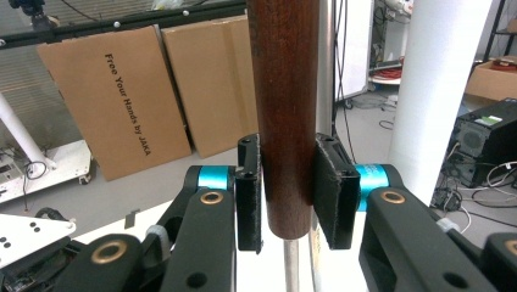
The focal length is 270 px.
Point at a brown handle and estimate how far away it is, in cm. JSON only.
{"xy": [282, 20], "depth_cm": 7.0}
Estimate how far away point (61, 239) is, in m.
0.277
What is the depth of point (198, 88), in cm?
180.4
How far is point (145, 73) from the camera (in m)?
1.708
